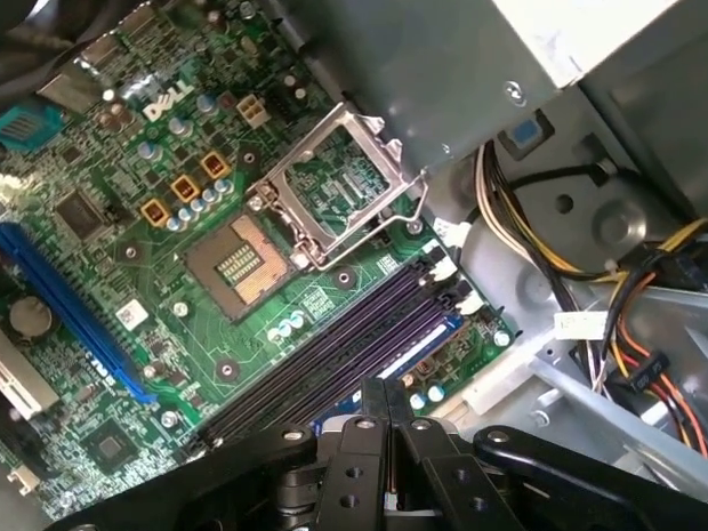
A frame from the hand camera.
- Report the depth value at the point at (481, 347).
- 0.230 m.
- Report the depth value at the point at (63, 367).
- 0.224 m.
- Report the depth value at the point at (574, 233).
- 0.238 m.
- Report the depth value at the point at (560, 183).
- 0.236 m.
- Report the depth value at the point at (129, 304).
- 0.223 m.
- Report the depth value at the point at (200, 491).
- 0.086 m.
